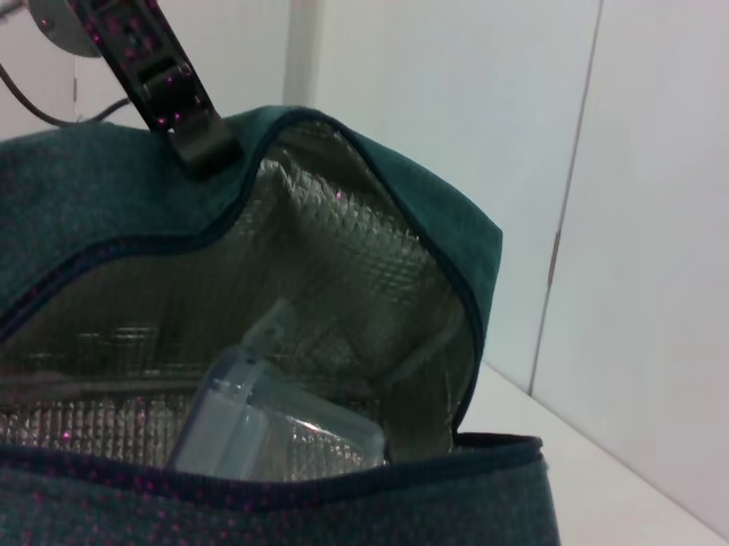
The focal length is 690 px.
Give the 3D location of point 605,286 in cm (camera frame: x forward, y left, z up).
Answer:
(51.9, -17.5, -0.8)

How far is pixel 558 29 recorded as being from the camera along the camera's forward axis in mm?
564

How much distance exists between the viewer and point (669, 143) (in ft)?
1.526

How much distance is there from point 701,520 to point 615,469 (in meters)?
0.063

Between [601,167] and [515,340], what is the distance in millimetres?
177

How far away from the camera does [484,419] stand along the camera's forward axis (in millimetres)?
532

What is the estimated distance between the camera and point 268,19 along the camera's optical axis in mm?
1240

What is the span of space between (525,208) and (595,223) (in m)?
0.085

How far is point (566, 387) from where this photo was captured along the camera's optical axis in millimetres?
561

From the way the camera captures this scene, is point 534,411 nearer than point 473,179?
Yes

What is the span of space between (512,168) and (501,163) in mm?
16

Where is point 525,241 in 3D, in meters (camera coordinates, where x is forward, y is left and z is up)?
(0.603, -0.134, 0.030)

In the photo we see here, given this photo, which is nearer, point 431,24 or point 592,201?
point 592,201

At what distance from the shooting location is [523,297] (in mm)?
608

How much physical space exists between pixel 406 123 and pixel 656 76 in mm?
364

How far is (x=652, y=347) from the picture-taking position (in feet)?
1.581

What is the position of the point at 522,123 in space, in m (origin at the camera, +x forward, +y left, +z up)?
(0.607, -0.131, 0.134)

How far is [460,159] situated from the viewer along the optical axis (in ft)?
2.280

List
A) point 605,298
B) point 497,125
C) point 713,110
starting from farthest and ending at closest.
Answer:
point 497,125, point 605,298, point 713,110

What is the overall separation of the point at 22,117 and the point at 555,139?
1.088 metres

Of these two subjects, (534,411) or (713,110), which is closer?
(713,110)

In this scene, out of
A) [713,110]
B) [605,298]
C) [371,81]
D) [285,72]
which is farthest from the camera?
[285,72]

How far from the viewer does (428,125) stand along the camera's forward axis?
754 millimetres
